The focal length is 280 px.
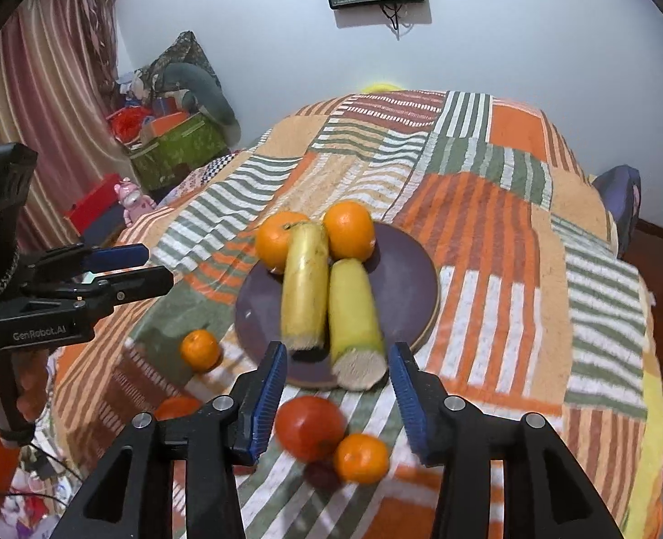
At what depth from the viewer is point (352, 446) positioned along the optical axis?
143 mm

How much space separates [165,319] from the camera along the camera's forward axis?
0.28 metres

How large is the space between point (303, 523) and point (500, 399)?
0.16 metres

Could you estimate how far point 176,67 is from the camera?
106.3 centimetres

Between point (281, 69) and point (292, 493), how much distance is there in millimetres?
1538

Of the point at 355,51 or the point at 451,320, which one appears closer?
the point at 451,320

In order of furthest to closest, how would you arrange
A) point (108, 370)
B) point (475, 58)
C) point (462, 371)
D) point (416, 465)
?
point (475, 58)
point (108, 370)
point (462, 371)
point (416, 465)

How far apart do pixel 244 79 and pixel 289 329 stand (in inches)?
60.79

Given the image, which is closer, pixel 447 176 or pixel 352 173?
pixel 447 176

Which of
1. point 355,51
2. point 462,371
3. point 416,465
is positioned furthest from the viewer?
point 355,51

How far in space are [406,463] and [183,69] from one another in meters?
1.75

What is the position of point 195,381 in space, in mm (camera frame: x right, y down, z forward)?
(-123, 99, 219)

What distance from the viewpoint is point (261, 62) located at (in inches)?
44.09

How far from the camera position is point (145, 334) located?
0.837 ft

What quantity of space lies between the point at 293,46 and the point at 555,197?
51.17 inches

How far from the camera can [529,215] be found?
30.3cm

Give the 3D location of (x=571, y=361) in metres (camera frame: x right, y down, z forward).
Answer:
(0.193, 0.072, 0.156)

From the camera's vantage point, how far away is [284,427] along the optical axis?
151 millimetres

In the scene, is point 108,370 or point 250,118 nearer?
point 108,370

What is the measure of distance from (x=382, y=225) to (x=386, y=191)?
8.8 centimetres

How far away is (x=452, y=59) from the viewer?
85.1cm

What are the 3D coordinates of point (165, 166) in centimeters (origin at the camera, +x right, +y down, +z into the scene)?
(-88.3, -55.7, 124.1)

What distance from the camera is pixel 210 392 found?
0.684ft
